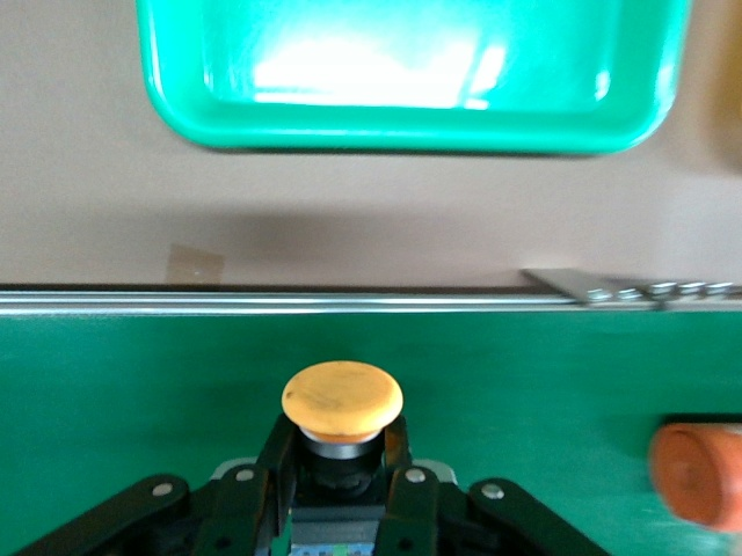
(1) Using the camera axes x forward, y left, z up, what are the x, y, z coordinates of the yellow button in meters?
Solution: (0.136, 0.010, -0.037)
